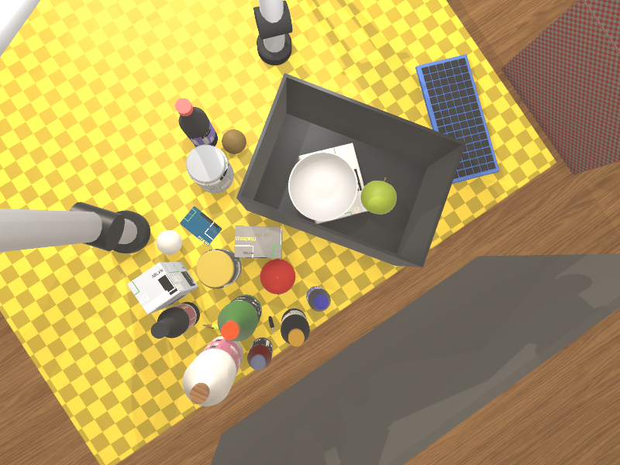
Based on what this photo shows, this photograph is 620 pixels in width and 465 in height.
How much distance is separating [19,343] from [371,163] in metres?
1.650

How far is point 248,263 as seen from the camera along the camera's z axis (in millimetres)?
1066

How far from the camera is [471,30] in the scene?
2.024m

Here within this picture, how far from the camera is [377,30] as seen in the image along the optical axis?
111.7cm

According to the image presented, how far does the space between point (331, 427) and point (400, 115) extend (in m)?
0.849

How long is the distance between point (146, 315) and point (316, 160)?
0.530 meters

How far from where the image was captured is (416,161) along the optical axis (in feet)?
3.573

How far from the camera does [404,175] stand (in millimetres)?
1096

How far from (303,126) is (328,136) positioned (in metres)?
0.066

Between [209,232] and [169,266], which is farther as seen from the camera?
[209,232]

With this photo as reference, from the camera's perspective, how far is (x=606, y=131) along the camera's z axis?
1.697m

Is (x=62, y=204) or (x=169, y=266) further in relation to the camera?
(x=62, y=204)

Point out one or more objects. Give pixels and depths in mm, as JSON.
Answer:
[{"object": "bottle", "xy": [176, 321], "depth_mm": 883}, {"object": "box", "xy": [258, 242], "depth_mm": 914}]

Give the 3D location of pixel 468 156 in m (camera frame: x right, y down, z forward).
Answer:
(0.384, -0.183, 1.093)

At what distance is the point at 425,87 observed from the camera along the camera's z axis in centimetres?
110.1

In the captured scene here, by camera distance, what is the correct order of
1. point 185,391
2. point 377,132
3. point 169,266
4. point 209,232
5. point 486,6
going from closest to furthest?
point 185,391 → point 169,266 → point 377,132 → point 209,232 → point 486,6

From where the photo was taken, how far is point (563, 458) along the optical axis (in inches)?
76.05

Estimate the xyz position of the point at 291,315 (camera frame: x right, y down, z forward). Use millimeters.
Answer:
(-40, 173, 949)
